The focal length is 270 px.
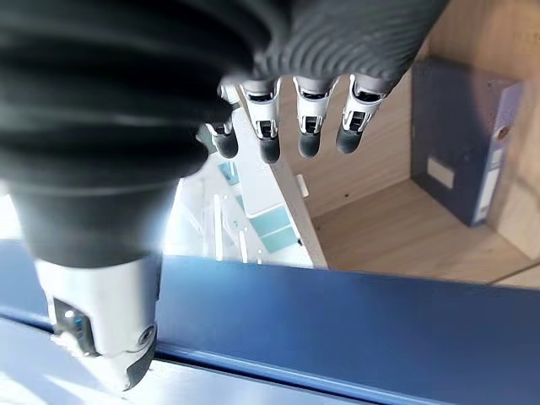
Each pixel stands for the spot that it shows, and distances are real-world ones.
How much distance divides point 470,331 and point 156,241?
0.459 ft

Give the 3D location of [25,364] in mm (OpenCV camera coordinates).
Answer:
(-168, 110, 194)

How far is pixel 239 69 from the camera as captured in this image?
6.4 cm

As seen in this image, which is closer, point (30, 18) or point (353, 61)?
point (30, 18)

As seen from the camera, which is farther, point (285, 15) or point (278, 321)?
point (278, 321)

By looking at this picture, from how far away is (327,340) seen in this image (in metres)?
0.124

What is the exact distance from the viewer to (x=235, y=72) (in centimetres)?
6.3

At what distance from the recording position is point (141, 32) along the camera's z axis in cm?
4.3

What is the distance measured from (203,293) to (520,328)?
15.1cm

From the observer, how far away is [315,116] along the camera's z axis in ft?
0.519

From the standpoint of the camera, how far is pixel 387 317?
0.128 meters

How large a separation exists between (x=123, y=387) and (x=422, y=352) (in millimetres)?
121

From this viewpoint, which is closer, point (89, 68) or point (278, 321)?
point (89, 68)

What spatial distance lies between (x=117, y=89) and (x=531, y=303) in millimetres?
187

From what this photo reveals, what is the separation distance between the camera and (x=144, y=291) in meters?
0.075

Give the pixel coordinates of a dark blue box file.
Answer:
(464, 153)

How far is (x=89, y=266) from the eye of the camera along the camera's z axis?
2.39 inches

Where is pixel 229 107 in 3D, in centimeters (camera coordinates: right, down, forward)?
(-0.7, -3.0, 7.4)
